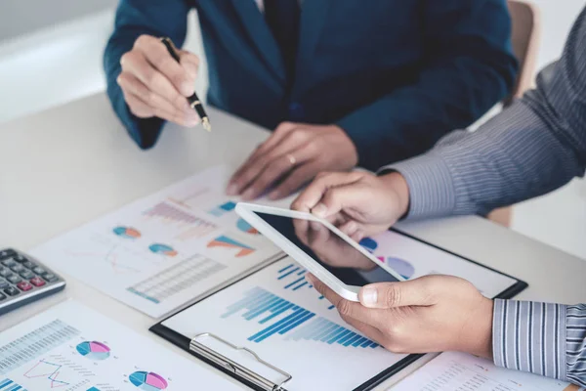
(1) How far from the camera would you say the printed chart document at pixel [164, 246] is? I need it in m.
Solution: 1.26 meters or so.
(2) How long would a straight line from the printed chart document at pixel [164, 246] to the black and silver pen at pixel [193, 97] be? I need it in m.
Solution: Estimated: 0.18 meters.
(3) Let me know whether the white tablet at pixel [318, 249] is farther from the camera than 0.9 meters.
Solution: Yes.
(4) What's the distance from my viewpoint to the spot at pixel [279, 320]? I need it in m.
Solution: Around 1.13 meters.
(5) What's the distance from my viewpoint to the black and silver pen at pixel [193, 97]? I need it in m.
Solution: That's 1.33 meters.
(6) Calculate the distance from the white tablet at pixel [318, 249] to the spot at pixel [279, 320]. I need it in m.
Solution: Estimated: 0.08 meters.
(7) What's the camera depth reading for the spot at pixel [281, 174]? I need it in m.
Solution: Depth: 1.38 meters.
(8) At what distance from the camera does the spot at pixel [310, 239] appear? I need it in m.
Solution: Somewhere near 1.16 meters.
